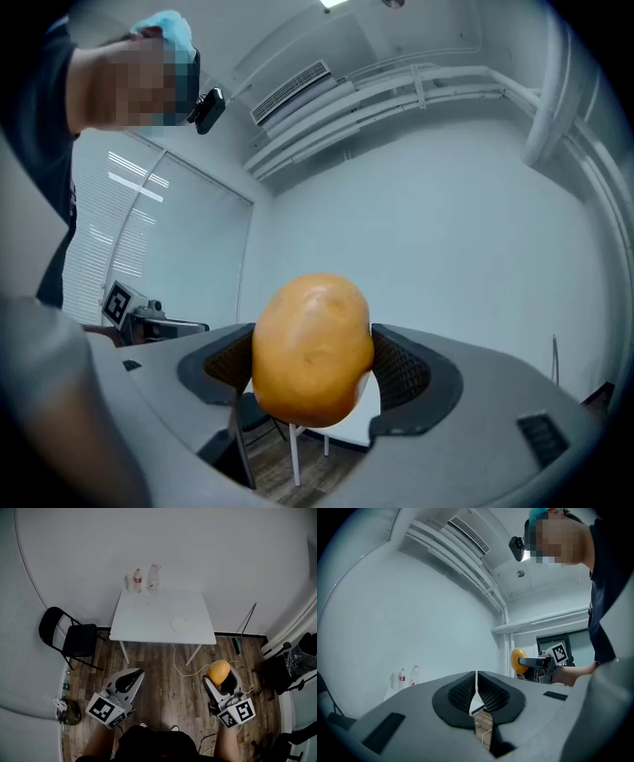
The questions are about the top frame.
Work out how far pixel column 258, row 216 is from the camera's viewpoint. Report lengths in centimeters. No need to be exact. 178 centimeters
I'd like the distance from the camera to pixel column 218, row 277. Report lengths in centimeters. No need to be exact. 126 centimeters
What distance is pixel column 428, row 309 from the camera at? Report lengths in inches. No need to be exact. 31 inches
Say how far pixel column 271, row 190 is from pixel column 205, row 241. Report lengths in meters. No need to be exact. 1.20 meters
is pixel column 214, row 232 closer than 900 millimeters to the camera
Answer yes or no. No
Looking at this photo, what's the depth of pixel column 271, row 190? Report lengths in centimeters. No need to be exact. 203 centimeters
